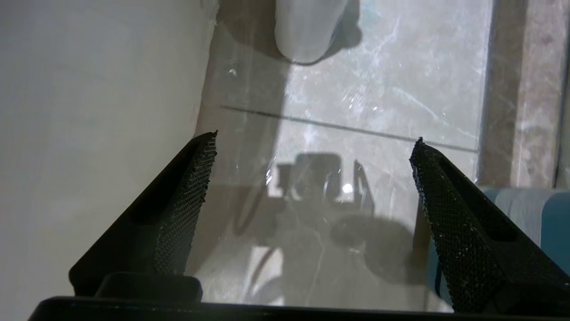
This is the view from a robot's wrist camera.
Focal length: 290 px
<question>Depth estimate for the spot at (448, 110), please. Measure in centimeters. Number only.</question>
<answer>29.0</answer>
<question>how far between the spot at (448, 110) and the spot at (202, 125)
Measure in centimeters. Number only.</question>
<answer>24.7</answer>
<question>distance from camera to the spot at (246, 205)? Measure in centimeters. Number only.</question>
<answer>27.7</answer>
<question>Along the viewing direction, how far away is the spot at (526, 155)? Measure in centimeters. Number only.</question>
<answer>25.6</answer>
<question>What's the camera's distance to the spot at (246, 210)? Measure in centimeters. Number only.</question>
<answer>27.7</answer>
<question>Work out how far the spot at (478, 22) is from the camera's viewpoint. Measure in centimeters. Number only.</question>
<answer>29.5</answer>
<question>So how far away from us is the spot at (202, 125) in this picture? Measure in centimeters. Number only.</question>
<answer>27.9</answer>
